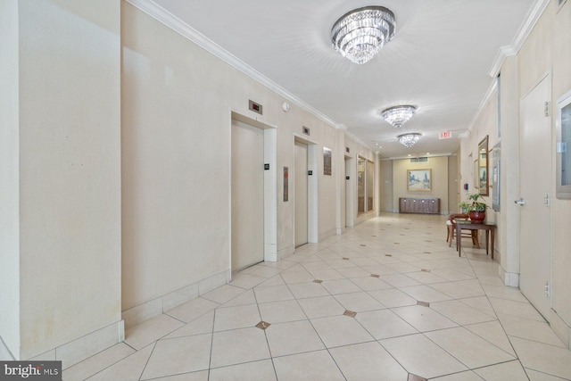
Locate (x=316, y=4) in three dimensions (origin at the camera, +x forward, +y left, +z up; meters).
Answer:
(2.45, -0.30, 1.81)

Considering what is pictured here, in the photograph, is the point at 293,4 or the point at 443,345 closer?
the point at 443,345

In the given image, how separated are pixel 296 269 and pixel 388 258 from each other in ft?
6.12

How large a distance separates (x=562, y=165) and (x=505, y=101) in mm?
1745

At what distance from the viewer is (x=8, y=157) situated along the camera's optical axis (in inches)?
67.0

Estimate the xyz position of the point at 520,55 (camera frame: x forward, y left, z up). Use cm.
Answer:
(311, -290, 166)

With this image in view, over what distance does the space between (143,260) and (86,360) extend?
816 millimetres

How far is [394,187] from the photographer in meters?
14.1

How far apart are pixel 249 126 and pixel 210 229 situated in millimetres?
1918

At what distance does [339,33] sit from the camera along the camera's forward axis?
9.02ft

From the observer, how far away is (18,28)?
5.23 feet

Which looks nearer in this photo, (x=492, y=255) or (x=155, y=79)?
(x=155, y=79)

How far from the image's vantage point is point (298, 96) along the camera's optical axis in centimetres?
492

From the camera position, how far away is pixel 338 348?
199 cm

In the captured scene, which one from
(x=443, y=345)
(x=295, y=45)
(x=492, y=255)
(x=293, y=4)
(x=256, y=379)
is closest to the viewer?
(x=256, y=379)

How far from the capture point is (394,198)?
1415 centimetres

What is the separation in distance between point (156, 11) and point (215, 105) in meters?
1.08

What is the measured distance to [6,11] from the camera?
67.6 inches

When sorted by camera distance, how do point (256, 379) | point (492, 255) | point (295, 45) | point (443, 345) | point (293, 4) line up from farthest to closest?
point (492, 255) → point (295, 45) → point (293, 4) → point (443, 345) → point (256, 379)

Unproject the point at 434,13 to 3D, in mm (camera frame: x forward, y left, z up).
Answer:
(2570, -1516, 1803)

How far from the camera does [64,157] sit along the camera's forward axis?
5.87 feet

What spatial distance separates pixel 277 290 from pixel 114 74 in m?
2.80

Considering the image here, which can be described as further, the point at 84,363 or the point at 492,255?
the point at 492,255
